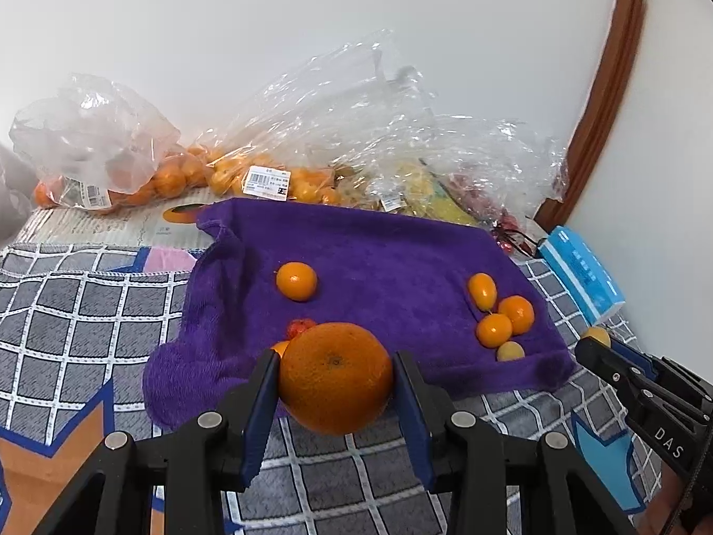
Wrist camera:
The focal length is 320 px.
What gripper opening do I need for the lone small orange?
35 mm.

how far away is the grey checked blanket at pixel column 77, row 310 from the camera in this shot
201 mm.

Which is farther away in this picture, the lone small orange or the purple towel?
The purple towel.

